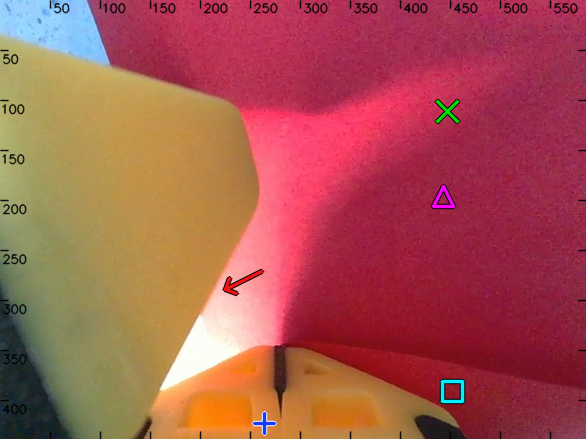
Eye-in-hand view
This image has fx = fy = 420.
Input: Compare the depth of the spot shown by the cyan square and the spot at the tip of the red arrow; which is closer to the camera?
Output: The spot shown by the cyan square is nearer.
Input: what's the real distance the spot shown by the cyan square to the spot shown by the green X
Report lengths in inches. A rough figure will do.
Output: My estimate is 2 in.
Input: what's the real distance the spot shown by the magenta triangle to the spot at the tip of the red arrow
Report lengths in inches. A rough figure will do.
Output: I get 2 in.
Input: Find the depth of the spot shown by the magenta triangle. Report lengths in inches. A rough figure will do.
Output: I'd say 3 in.
